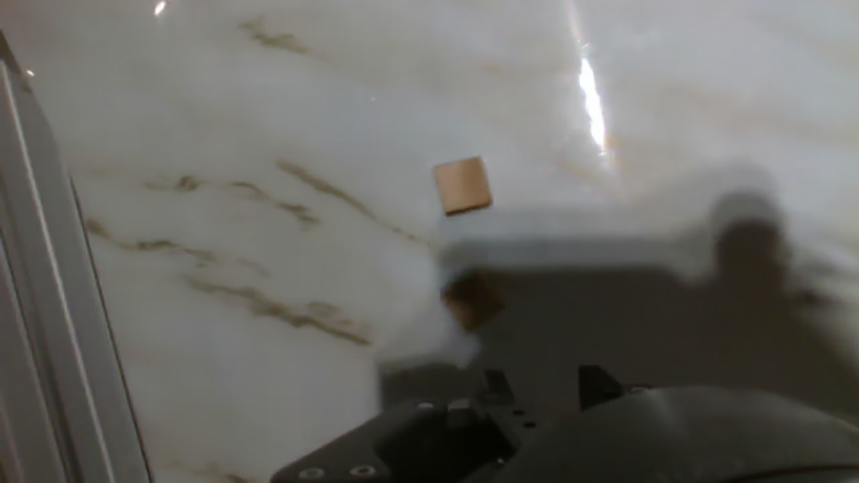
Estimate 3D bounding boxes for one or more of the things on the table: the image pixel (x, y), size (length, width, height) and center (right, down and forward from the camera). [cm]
- wooden block: [471, 299], [2.1, 1.9, 1.9], [1.9, 2.4, 25.6] cm

